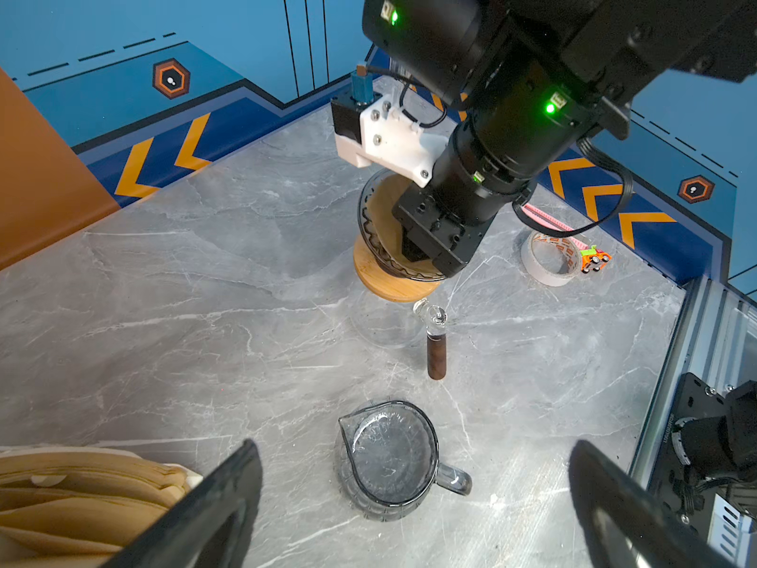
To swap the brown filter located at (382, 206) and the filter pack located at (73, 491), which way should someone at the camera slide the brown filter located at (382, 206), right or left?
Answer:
left
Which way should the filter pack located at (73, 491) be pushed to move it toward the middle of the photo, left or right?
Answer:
right
